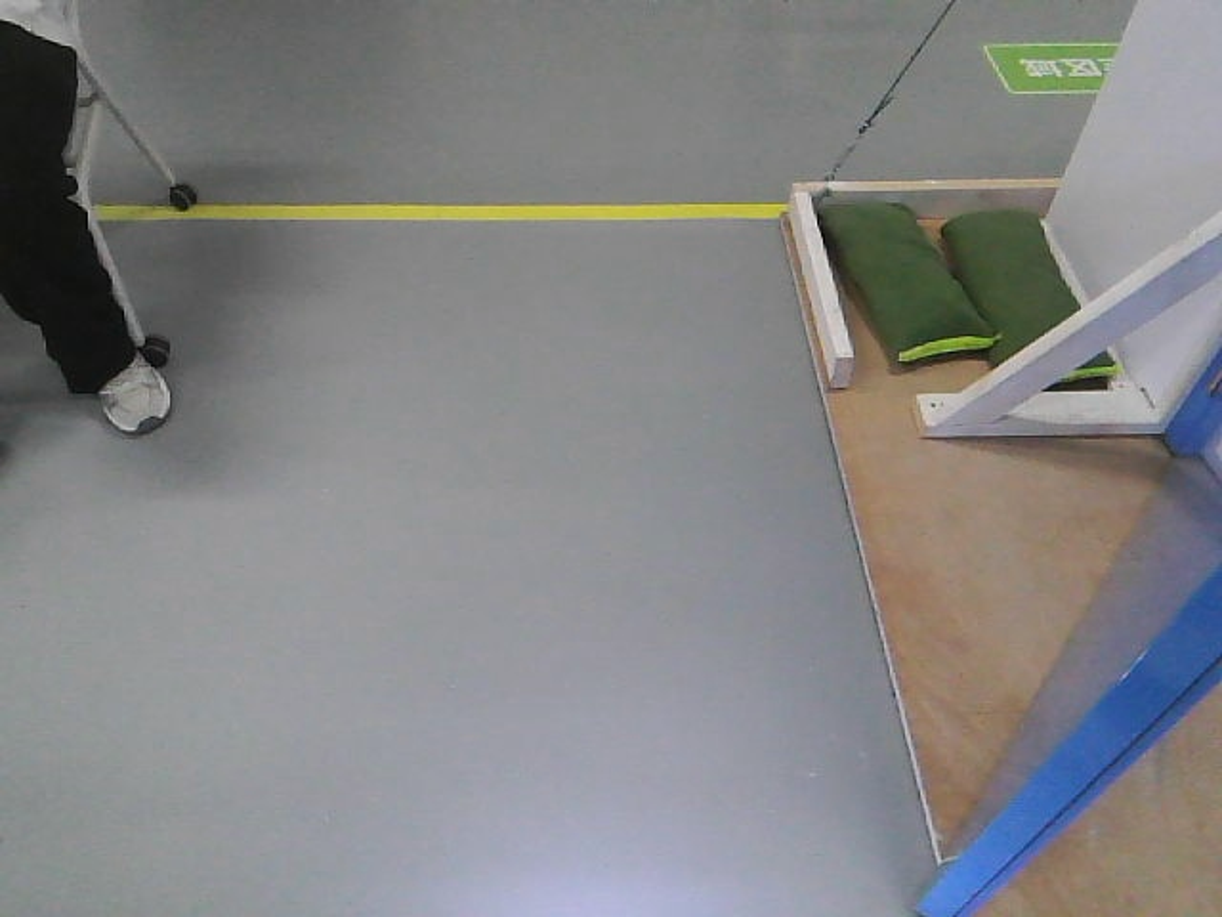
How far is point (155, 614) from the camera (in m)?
1.49
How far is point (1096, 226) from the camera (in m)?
1.80
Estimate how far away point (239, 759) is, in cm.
133.3
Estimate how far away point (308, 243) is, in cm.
207.8
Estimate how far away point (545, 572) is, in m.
1.52
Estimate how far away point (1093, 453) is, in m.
1.63
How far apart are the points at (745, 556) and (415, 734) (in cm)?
58.4
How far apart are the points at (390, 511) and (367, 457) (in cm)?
13.5
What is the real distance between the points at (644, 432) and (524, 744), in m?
0.61
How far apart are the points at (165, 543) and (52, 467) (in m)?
0.30
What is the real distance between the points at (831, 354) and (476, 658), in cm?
83.6
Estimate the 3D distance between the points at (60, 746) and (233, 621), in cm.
28.3
